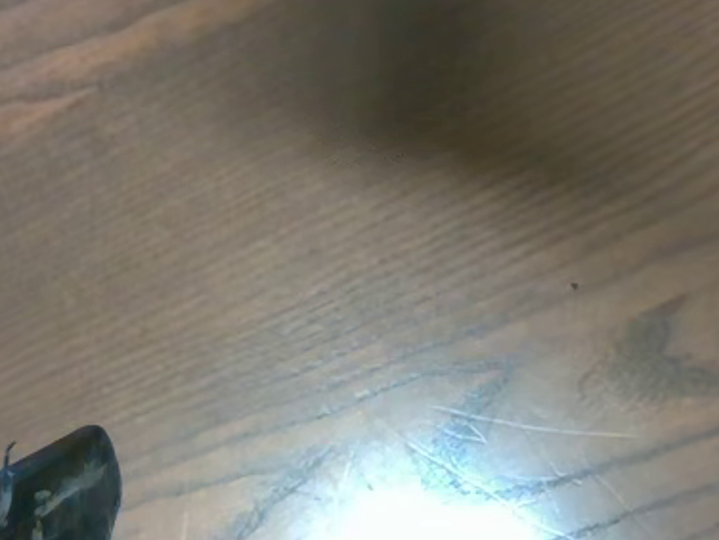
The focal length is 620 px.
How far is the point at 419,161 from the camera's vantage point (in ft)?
0.837

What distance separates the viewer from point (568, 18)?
9.73 inches

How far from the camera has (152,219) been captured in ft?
0.892

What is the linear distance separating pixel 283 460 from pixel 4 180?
0.561 feet

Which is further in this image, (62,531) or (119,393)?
(119,393)

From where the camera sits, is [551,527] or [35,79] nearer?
[551,527]

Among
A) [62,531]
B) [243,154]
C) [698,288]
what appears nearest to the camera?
[62,531]

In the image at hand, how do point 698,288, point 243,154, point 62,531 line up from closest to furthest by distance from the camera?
point 62,531 < point 698,288 < point 243,154

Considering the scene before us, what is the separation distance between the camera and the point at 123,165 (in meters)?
0.274

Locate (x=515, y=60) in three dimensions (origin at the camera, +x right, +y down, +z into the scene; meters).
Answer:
(0.065, -0.086, 0.250)

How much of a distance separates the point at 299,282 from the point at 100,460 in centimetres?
17.3

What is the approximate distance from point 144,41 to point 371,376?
17.3 centimetres

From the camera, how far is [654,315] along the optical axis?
239 millimetres

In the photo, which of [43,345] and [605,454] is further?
[43,345]

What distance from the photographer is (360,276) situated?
0.846ft

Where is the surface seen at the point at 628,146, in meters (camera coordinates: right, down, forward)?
(0.109, -0.050, 0.242)

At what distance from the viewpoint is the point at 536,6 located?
24.9 cm

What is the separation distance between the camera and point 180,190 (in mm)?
270

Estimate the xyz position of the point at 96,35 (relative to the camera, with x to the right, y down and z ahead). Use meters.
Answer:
(-0.113, -0.101, 0.277)

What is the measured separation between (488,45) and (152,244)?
0.538 ft

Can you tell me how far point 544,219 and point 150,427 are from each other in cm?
18.6

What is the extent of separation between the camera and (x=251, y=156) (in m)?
0.266

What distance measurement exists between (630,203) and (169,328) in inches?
7.78
